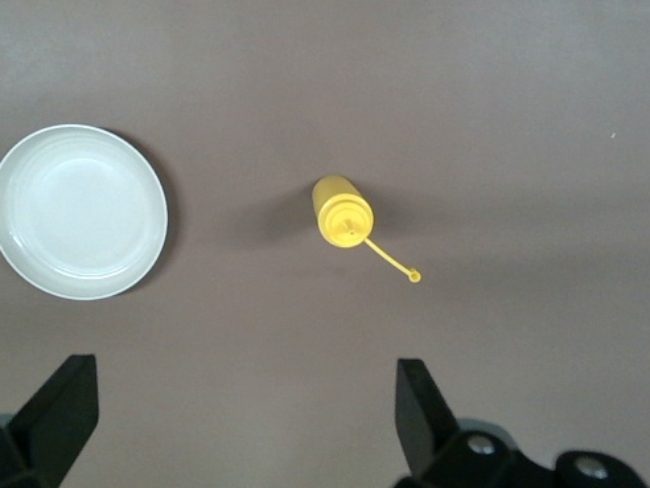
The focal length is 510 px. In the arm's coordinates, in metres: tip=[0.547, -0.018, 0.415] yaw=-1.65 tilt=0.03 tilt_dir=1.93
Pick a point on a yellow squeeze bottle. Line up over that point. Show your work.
Yellow squeeze bottle: at (344, 213)
Going straight down, the gripper lands at: (280, 189)
Offset right in the picture: about 0.057 m
Offset up in the picture: about -0.001 m
Picture right, in the arm's axes = (cos(yaw), sin(yaw)) = (cos(-1.65), sin(-1.65)) = (-0.079, -0.997)
Picture up, in the arm's axes = (-sin(yaw), cos(yaw)) = (0.997, -0.079)
Move = offset right * picture right + offset up * picture up = 0.057 * (-0.079, -0.997) + (-0.001) * (0.997, -0.079) = (-0.005, -0.057) m
New position = tip + move = (0.547, -0.018) + (-0.005, -0.057) = (0.542, -0.075) m
Length of the move = sqrt((-0.005)^2 + (-0.057)^2) = 0.057 m
Lined up before the move (within 0.02 m)? 0.057 >= 0.02, so no
